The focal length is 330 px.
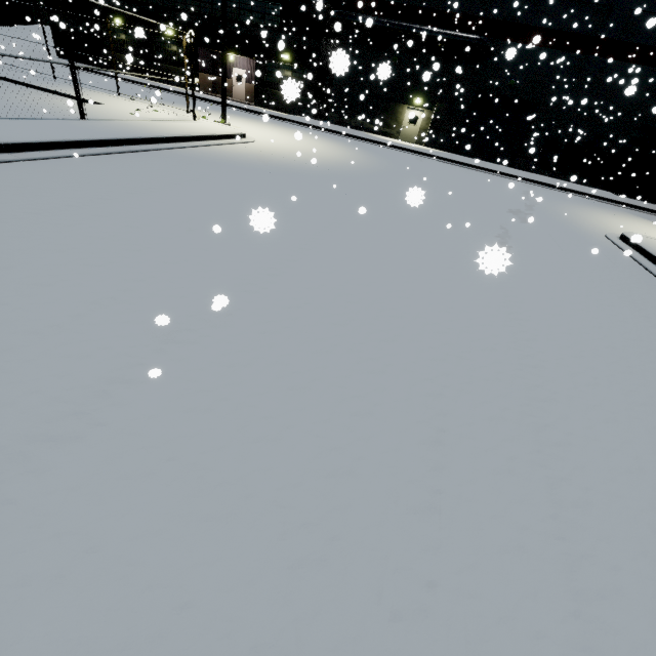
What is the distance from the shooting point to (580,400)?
3.81 metres

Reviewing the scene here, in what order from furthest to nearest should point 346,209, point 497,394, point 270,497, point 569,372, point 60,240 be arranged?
point 346,209, point 60,240, point 569,372, point 497,394, point 270,497

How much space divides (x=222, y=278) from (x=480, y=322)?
3.80 m

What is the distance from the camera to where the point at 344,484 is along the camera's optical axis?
2457 millimetres

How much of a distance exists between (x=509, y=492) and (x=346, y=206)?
775cm

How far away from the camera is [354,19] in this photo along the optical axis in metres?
24.8

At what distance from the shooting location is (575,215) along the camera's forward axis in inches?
576

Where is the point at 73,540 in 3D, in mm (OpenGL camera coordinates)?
(-1461, -1220, -1881)

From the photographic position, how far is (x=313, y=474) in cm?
247

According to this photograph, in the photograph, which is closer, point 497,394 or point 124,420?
point 124,420

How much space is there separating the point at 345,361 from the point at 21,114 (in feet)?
40.9

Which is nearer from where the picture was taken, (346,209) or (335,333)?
(335,333)

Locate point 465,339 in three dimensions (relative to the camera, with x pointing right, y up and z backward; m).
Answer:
(1.86, -0.16, -4.42)

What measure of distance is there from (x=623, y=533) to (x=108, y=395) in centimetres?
426

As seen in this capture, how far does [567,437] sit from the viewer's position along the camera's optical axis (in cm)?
331

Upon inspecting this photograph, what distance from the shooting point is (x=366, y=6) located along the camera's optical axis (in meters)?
25.3

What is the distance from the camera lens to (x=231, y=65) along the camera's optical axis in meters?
31.9

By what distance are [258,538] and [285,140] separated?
18434 mm

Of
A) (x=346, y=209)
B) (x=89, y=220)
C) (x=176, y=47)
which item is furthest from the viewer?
(x=176, y=47)

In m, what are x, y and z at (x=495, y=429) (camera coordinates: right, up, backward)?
(1.63, -0.99, -3.20)

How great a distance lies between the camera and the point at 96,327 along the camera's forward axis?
3.33 meters

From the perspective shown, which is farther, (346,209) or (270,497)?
(346,209)

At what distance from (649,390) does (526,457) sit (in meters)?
2.74
